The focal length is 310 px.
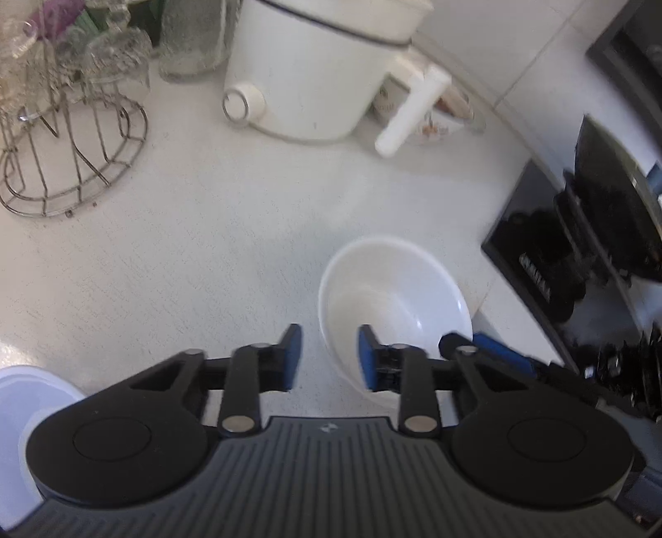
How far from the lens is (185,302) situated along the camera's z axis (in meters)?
0.189

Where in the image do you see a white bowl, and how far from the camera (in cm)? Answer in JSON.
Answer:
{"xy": [393, 290], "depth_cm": 22.7}

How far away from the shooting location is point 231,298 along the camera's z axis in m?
0.203

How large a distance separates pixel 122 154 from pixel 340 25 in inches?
8.30

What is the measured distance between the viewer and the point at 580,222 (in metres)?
0.364

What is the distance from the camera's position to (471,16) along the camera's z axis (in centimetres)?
54.6

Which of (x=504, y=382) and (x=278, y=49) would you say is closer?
(x=504, y=382)

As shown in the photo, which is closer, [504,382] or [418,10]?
[504,382]

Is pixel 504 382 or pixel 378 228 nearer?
pixel 504 382

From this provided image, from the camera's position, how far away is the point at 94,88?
19.6 cm

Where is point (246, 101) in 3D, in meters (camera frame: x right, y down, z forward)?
(-0.074, -0.140, 0.242)

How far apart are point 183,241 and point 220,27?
226 millimetres

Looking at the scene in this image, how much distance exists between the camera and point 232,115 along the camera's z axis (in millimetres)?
257

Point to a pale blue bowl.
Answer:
(25, 414)

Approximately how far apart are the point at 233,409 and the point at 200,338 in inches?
5.21

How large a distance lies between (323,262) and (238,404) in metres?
0.181

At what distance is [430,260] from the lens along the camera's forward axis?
210 mm

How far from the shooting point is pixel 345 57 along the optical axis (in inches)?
8.45

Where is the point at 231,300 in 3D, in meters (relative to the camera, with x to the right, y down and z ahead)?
(-0.068, 0.027, 0.202)
